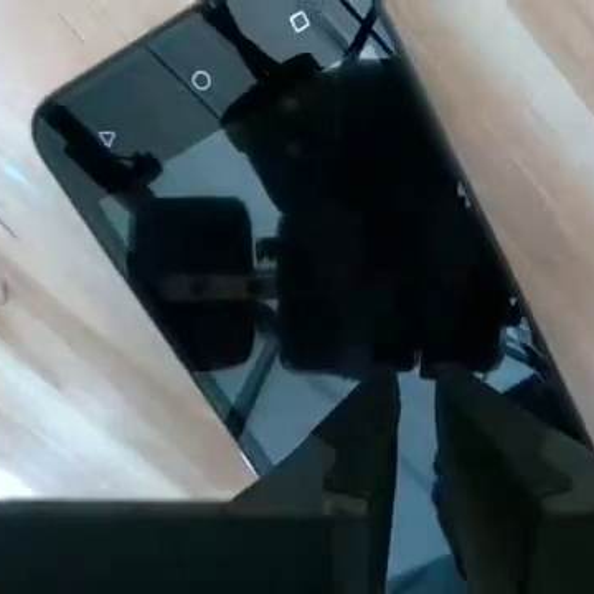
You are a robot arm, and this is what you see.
Determine the left-right offset of the black phone seen at (240,146) from the fingertips. Report lengths in centimeters. Number only. Positive means right.
-4

How far above or below the gripper's pointing line does the black phone seen at (240,146) sit in the in-hand camera? Report lengths in centimeters. Number only. Positive means down.
-5

